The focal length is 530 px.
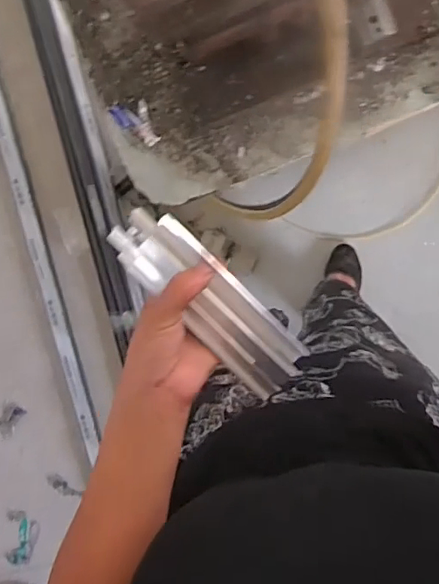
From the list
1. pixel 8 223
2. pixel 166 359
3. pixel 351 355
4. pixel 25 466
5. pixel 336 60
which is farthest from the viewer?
pixel 25 466

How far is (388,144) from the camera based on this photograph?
136.0cm

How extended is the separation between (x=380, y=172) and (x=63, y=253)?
35.95 inches

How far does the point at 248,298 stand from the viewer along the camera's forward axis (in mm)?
426

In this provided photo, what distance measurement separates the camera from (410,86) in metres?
0.53

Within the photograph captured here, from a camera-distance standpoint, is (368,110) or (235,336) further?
(368,110)

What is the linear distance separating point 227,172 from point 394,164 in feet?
3.20

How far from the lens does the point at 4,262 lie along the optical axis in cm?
161.2

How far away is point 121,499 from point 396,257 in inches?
50.78

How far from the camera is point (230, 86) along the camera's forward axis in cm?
49.7

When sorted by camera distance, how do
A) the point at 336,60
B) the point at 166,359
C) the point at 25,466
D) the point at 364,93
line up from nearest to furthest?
the point at 336,60 → the point at 166,359 → the point at 364,93 → the point at 25,466

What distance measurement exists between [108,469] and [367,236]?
126.7cm

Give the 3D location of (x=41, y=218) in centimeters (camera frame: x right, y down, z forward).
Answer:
(-49.9, -20.6, 145.9)

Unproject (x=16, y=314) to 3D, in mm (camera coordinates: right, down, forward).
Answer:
(-654, 73, 1702)

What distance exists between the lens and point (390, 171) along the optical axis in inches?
55.67

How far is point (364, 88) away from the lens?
0.53 meters

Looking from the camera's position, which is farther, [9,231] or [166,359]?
[9,231]

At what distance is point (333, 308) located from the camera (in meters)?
0.78

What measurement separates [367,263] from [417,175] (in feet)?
0.96

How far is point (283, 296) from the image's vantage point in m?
1.42

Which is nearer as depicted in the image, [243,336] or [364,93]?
[243,336]

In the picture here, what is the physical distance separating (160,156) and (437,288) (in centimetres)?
116.8

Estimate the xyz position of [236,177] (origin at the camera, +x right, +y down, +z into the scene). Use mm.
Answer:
(18, -125, 566)
